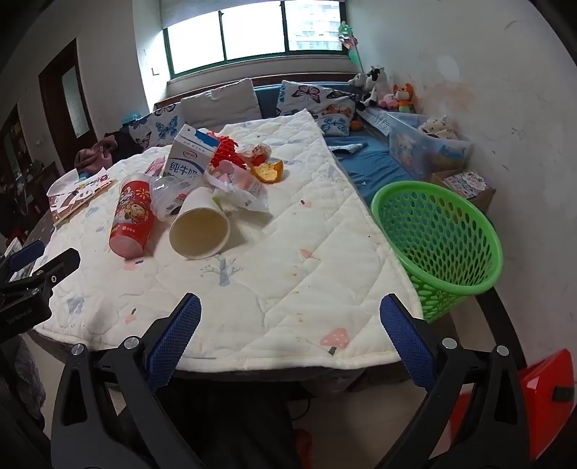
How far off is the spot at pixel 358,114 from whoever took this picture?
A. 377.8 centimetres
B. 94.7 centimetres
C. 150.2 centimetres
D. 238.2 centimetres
C
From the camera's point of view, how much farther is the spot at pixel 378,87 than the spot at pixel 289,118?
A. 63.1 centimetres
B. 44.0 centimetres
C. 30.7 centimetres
A
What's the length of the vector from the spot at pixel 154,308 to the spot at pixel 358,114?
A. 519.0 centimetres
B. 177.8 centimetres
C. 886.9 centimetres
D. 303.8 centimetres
B
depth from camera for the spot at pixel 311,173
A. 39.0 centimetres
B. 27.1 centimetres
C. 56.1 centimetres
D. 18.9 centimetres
A
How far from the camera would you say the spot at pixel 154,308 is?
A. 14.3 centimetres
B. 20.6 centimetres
B
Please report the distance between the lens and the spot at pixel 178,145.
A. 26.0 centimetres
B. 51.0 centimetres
A
